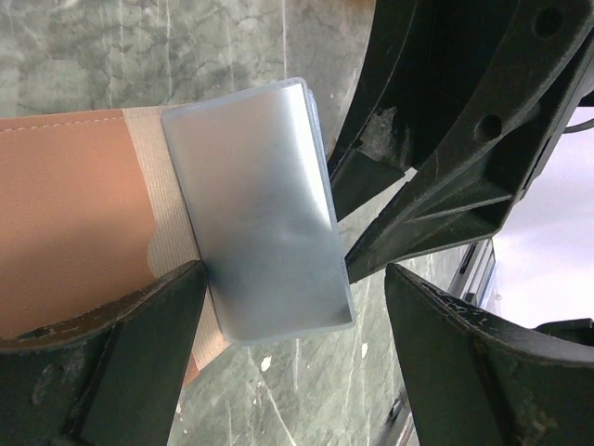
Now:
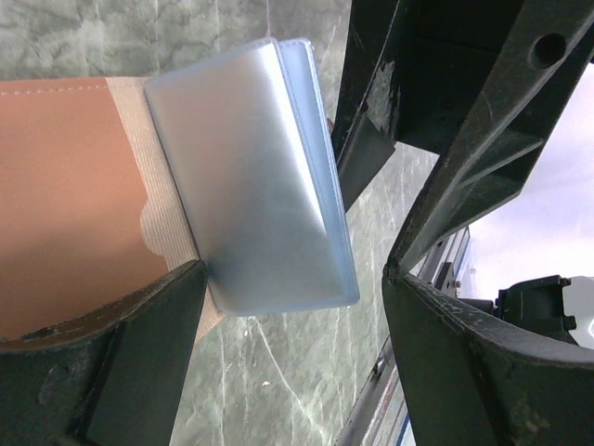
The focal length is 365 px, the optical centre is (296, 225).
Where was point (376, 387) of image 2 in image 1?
[391, 432]
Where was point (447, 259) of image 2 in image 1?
[472, 286]
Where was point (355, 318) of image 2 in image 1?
[369, 367]
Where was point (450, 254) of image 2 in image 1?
[475, 280]
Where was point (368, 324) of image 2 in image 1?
[383, 371]
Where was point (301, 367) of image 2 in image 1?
[311, 427]
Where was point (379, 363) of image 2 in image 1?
[394, 406]
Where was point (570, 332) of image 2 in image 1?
out of view
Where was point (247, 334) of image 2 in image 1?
[256, 402]
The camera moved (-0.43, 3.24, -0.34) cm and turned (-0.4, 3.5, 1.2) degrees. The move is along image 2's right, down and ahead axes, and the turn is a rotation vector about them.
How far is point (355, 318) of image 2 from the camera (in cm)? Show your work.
In image 1: (369, 367)
Lens distortion: small
With the camera's turn undone = (369, 367) rotated by (0.4, -3.5, -1.2) degrees = (349, 361)
Parallax in y = 361 − 318 = 43 px
Pixels from centre = 361 − 225 = 136 px
Depth = (focal length × move down − pixels from centre × move ahead) ÷ parallax = (365 × 3.24 − 136 × (-0.34)) ÷ 43 = (1182.6 − (-46.24)) ÷ 43 = 1228.84 ÷ 43 = 28.6 cm
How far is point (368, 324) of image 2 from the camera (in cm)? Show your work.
In image 1: (383, 371)
Lens distortion: small
With the camera's turn undone = (383, 371) rotated by (0.4, -3.5, -1.2) degrees = (362, 365)
Parallax in y = 365 − 324 = 41 px
Pixels from centre = 365 − 225 = 140 px
Depth = (focal length × move down − pixels from centre × move ahead) ÷ parallax = (365 × 3.24 − 140 × (-0.34)) ÷ 41 = (1182.6 − (-47.6)) ÷ 41 = 1230.2 ÷ 41 = 30.0 cm
